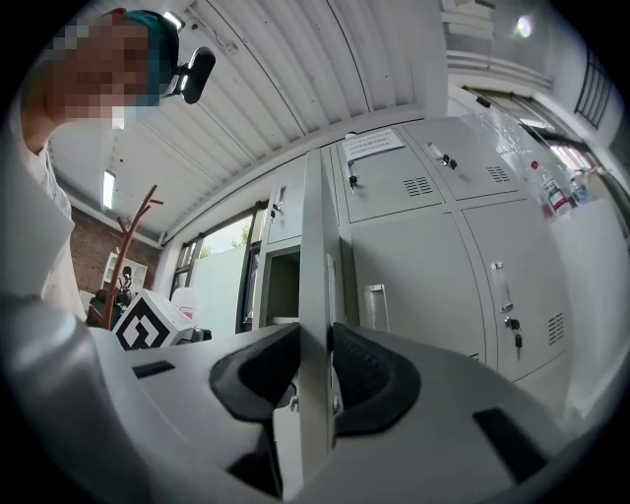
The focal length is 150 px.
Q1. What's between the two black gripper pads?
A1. The edge of a grey locker door

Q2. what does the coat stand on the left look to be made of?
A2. Wood, by the look of it

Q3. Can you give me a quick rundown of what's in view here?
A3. It's a fisheye view of a room with grey metal lockers, some with keys hanging from their locks. Two black gripper pads are at the bottom, on either side of a locker door edge. A person with a pixelated face is at the upper left, with a wooden coat stand and windows further back.

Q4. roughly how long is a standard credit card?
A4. A standard credit card is about 85.6 mm long.

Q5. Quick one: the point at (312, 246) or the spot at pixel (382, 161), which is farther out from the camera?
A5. the spot at pixel (382, 161)

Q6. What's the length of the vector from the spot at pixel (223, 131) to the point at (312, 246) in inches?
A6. 78.6 inches

